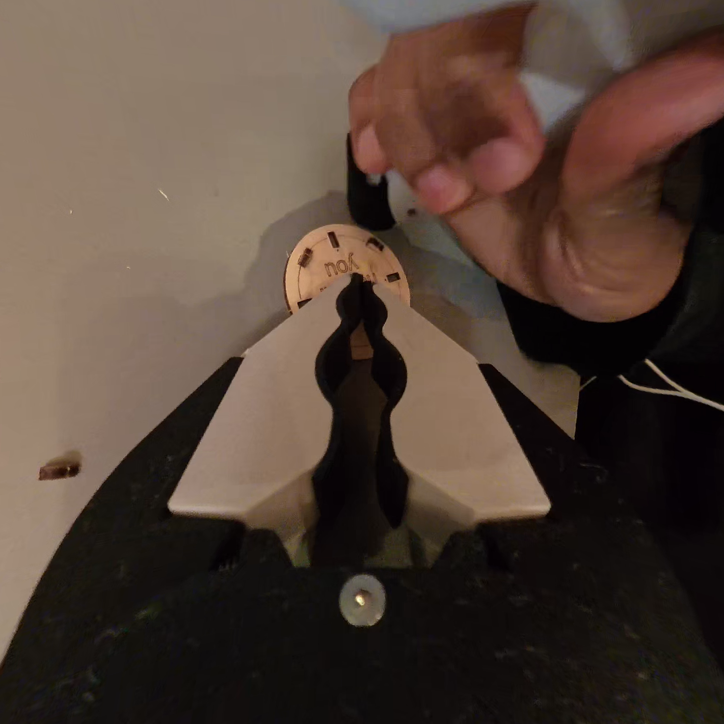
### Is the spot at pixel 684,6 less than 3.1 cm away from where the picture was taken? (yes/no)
No.

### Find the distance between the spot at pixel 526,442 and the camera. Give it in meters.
0.077 m.

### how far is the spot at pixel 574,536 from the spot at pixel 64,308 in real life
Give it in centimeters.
12.8 cm.

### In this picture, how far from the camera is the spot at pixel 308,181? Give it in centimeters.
14.9 cm.

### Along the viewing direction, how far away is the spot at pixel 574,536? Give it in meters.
0.063 m.

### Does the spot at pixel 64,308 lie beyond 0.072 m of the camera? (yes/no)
Yes.

